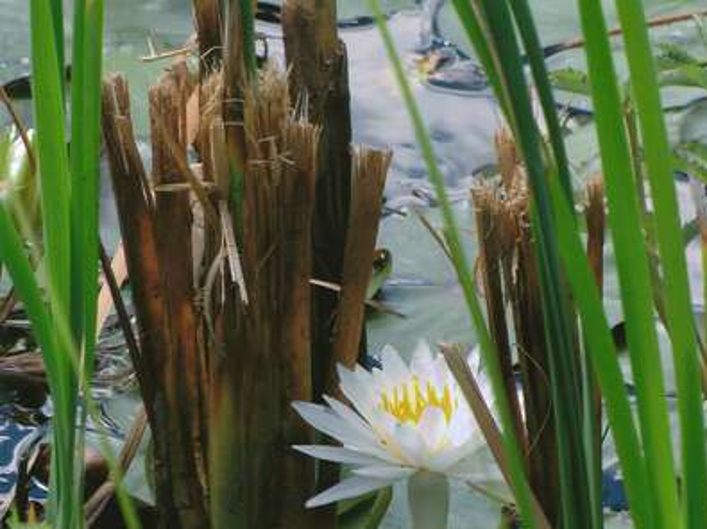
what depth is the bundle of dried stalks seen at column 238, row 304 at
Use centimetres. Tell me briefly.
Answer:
124 cm.
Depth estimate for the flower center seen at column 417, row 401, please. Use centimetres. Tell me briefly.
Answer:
125 cm.
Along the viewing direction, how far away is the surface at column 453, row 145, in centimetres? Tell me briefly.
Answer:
186 cm, roughly.
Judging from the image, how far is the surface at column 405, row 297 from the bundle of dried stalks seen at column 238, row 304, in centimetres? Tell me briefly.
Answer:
Around 36 cm.
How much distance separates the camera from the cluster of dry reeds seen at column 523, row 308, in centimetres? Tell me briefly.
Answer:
Looks like 123 cm.
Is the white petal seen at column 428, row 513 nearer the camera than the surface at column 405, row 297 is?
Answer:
Yes
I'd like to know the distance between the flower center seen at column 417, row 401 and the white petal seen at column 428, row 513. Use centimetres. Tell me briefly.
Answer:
Best guess: 8 cm.
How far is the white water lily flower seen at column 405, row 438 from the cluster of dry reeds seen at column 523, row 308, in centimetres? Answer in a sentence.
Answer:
That's roughly 11 cm.
